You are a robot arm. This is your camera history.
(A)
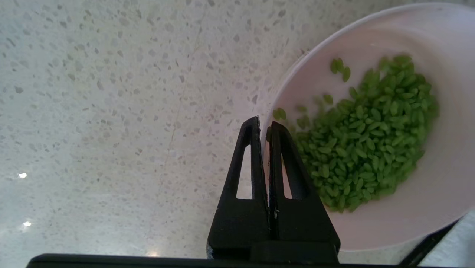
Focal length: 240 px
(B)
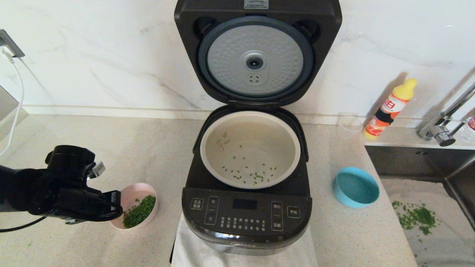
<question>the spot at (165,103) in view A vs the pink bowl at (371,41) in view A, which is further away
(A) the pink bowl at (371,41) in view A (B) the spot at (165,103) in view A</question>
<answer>B</answer>
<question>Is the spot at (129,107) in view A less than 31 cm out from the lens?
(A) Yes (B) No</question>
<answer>A</answer>
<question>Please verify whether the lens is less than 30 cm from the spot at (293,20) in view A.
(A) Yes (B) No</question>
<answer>A</answer>
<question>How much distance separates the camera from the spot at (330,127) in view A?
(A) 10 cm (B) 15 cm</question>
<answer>B</answer>
